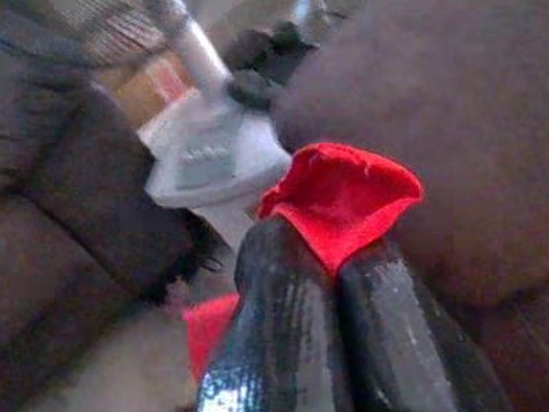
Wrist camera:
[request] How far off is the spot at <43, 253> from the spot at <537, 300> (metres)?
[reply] 0.831 metres
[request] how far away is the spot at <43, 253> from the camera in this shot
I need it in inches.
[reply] 38.8 inches
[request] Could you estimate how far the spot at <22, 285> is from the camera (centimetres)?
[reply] 97.9 centimetres
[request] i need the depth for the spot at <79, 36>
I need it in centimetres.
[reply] 67.0 centimetres
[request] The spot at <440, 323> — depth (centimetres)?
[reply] 6.3 centimetres
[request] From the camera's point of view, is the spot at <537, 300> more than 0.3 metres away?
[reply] yes
